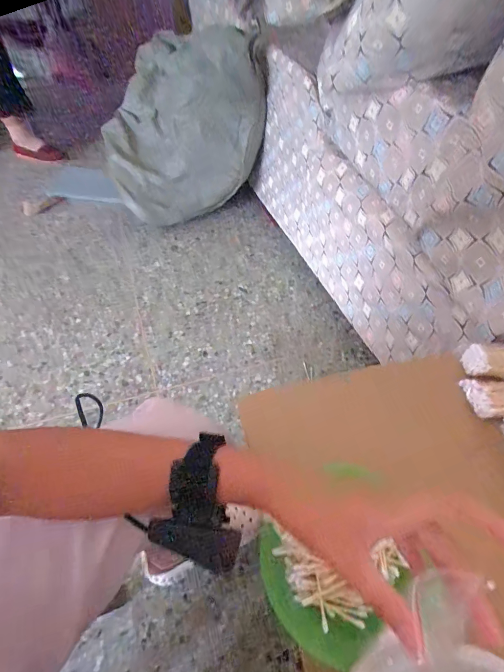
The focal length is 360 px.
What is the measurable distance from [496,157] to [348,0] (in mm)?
477

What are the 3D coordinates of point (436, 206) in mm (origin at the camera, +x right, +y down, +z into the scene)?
(322, -227, 635)

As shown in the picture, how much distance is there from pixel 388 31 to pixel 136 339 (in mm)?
907

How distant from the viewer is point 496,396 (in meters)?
0.467

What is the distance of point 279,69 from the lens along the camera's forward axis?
1033 mm

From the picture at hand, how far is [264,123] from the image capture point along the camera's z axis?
48.77 inches

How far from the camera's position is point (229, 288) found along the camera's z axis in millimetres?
1237

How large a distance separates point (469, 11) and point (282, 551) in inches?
29.40

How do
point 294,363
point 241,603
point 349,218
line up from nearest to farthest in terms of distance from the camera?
1. point 241,603
2. point 349,218
3. point 294,363

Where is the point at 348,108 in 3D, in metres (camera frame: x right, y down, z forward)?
(0.210, -0.497, 0.795)

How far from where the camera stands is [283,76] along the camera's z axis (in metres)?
1.024

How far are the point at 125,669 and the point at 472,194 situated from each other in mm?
979

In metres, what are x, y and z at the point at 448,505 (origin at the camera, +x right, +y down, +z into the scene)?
(0.244, 0.210, 0.451)

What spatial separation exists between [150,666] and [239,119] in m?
1.621

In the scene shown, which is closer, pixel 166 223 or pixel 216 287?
pixel 216 287

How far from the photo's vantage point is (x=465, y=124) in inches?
22.04

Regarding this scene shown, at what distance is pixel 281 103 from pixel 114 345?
88.8cm

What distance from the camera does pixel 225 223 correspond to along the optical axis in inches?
56.68

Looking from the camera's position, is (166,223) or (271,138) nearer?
(271,138)

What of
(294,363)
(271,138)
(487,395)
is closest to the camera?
(487,395)

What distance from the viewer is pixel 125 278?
124.5 cm

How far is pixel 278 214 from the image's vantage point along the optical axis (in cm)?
133.6

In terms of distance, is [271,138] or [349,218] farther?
[271,138]
